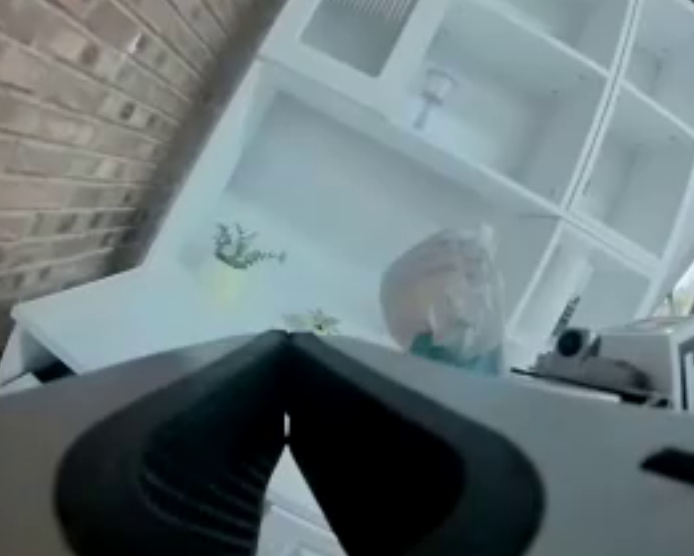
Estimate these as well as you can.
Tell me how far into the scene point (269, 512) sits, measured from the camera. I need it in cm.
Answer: About 47.5 centimetres.
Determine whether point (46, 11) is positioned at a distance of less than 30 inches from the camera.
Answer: Yes.
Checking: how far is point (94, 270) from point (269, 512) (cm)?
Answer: About 67.9 centimetres.
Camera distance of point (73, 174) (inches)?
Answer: About 21.9 inches.
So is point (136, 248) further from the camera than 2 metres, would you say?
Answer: No.
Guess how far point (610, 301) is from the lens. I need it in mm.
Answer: About 924 millimetres.
